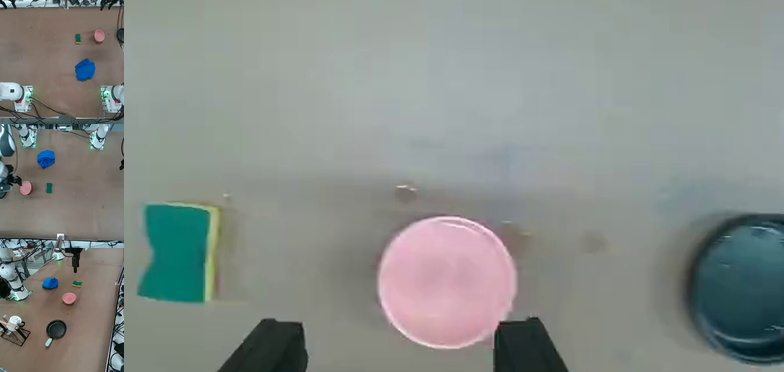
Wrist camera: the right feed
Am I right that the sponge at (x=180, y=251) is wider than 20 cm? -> no
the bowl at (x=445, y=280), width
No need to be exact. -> approximately 14 cm
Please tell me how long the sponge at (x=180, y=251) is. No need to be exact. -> approximately 11 cm
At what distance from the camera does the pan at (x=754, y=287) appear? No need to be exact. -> approximately 50 cm
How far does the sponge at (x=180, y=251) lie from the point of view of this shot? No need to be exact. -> approximately 47 cm
